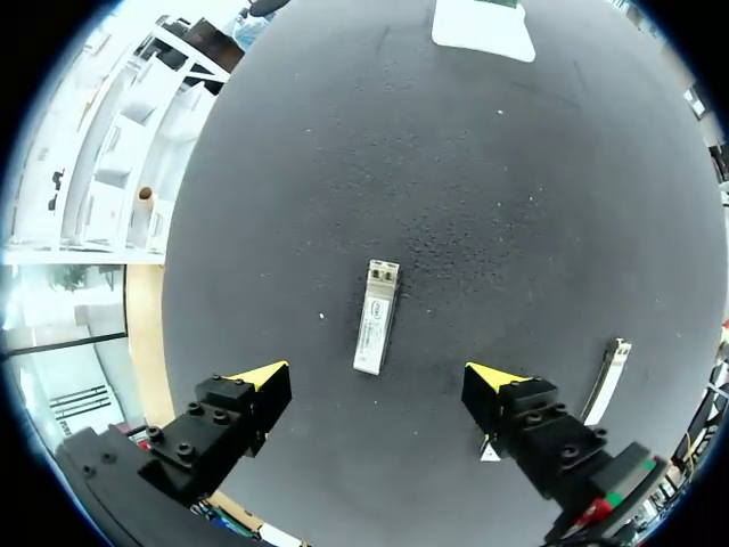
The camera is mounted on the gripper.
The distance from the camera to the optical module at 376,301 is 0.116m.
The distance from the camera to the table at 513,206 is 0.105m.
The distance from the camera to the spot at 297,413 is 0.137m.
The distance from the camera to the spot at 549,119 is 0.095m.
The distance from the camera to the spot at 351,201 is 0.126m.
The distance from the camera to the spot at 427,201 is 0.117m.
